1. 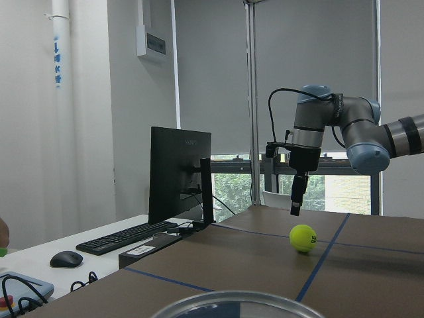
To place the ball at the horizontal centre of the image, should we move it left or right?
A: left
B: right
A
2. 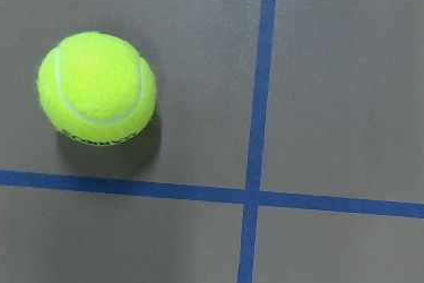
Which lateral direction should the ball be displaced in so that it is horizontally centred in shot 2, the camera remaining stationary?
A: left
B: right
B
